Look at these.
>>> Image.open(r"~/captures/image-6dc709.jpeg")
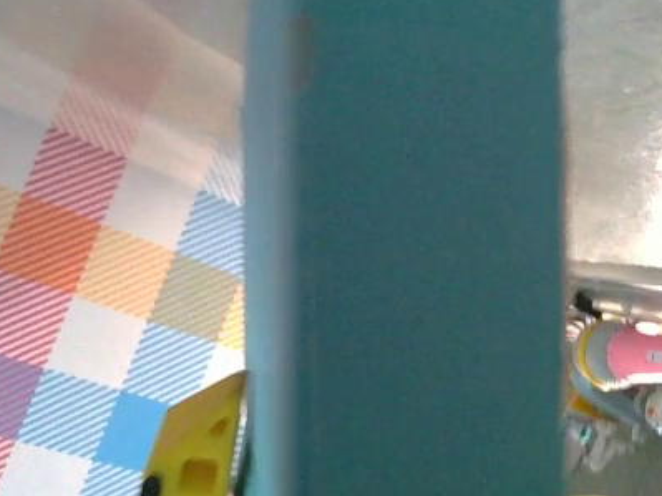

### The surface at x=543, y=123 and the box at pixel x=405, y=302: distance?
2.2 cm.

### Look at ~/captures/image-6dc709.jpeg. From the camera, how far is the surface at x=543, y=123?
6.3 cm.

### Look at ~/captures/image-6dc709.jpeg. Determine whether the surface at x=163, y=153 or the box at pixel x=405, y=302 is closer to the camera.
The box at pixel x=405, y=302.

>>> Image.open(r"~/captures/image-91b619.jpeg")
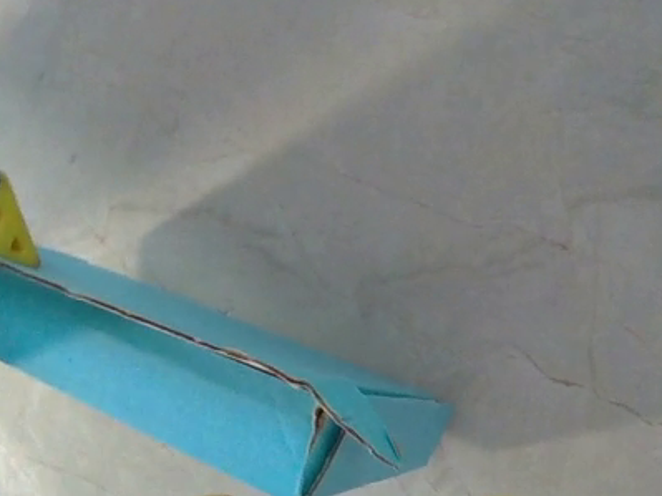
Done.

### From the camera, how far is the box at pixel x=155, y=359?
16.3 cm.

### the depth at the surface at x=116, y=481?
32.5 cm.

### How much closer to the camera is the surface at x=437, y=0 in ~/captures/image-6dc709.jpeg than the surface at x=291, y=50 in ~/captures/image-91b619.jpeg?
26.7 cm.

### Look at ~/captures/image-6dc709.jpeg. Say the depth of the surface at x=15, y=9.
29.4 cm.

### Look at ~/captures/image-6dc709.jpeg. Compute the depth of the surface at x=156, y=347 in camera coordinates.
77.2 cm.

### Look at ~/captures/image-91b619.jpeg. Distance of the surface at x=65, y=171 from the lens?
37.4 cm.

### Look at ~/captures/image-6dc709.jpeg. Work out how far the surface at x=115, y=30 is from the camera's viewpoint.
27.1 cm.

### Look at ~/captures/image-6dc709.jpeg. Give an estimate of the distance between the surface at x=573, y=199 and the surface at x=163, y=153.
38.9 cm.

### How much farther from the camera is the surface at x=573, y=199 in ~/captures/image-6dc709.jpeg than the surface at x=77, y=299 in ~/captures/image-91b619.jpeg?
8.4 cm.

